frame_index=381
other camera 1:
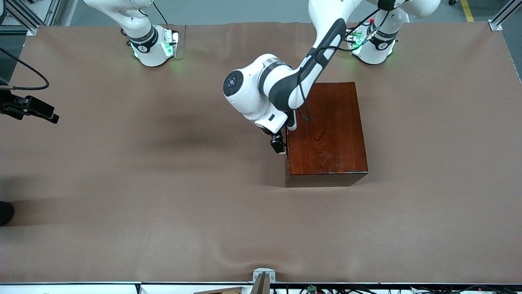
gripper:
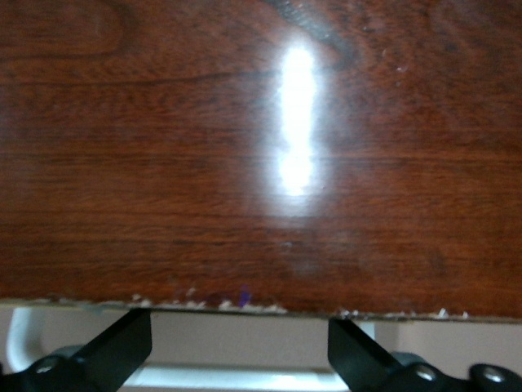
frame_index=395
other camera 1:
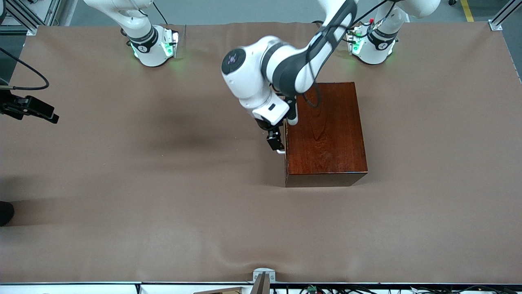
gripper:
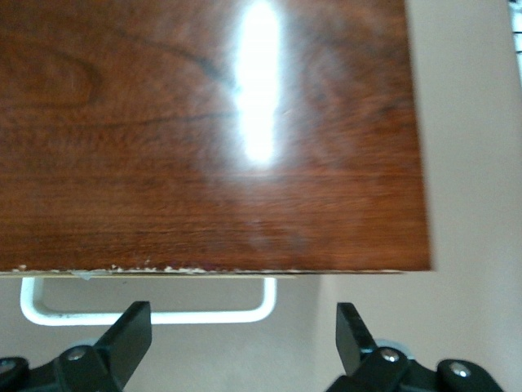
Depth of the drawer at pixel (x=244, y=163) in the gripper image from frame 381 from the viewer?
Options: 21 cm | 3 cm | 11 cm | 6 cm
11 cm
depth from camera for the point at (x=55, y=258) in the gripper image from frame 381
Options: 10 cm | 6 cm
10 cm
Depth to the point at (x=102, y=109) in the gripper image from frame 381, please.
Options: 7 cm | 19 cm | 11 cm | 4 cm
11 cm
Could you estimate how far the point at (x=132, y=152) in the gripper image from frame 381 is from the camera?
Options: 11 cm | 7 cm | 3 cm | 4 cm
11 cm
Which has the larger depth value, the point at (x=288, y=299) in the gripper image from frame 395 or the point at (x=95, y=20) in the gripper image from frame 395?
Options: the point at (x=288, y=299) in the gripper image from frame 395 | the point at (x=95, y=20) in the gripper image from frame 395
the point at (x=288, y=299) in the gripper image from frame 395
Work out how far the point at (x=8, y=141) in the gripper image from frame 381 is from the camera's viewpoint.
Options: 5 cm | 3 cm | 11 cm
11 cm
